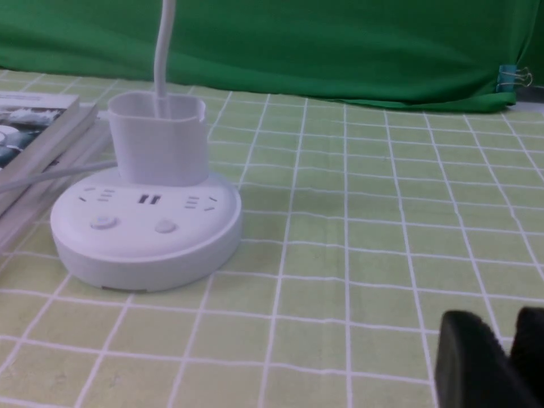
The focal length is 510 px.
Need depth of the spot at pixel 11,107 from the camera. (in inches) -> It's about 19.8 inches away.
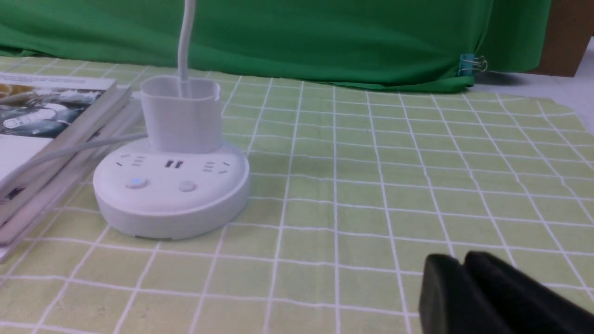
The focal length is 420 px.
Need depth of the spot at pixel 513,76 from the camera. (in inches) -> It's about 29.1 inches away.
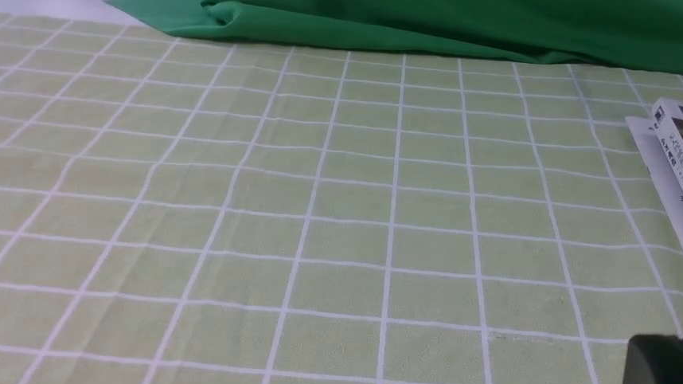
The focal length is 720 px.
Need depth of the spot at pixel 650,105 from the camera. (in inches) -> It's about 22.4 inches away.
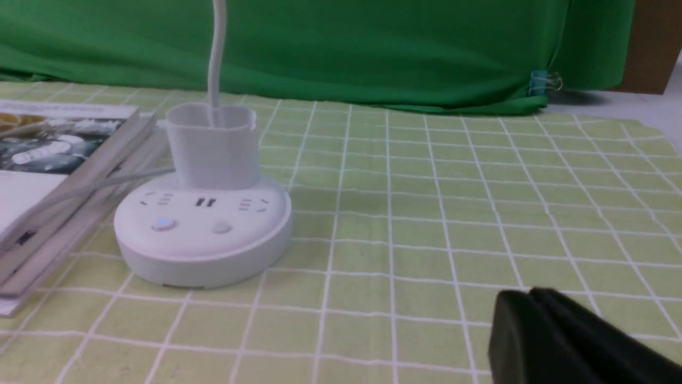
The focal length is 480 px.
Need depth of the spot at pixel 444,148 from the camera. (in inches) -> It's about 22.3 inches away.
